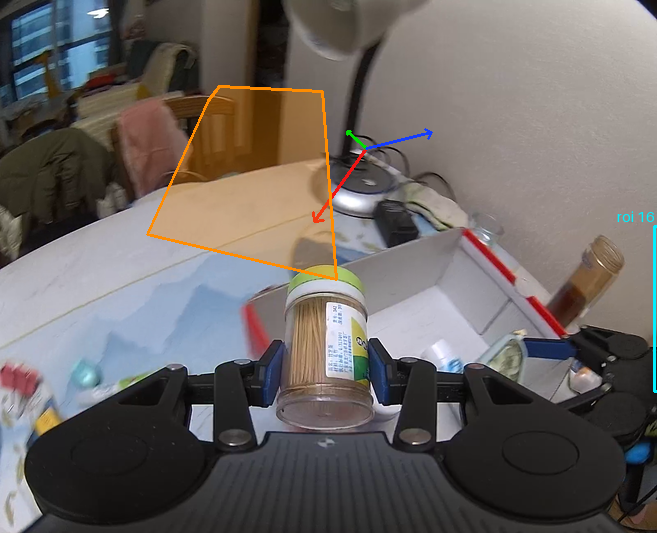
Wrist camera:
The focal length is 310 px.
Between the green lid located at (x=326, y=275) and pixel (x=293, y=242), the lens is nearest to the green lid located at (x=326, y=275).
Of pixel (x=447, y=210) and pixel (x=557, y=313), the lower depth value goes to pixel (x=557, y=313).
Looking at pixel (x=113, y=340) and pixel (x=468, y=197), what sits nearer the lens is pixel (x=113, y=340).
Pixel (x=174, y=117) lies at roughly 86.0 cm from the camera.
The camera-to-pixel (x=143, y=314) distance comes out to 33.4 cm.
